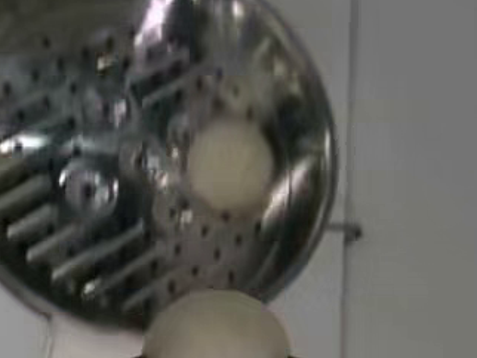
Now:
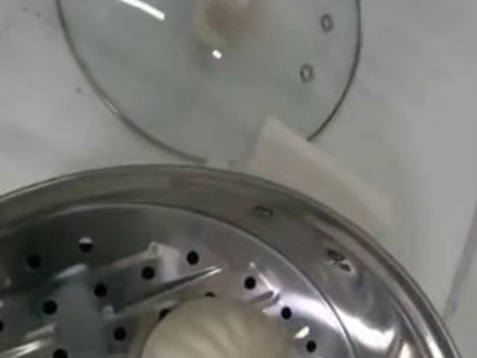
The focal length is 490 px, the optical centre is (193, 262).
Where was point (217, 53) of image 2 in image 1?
out of view
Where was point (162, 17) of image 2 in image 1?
out of view
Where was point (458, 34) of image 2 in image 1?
out of view
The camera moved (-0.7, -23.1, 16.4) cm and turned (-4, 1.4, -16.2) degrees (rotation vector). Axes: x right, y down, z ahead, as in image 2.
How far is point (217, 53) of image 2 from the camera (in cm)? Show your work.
Match in image 1: out of view, so can't triangulate
Depth ≈ 41.9 cm
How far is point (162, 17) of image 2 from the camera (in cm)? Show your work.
Match in image 1: out of view, so can't triangulate
Depth ≈ 40.2 cm
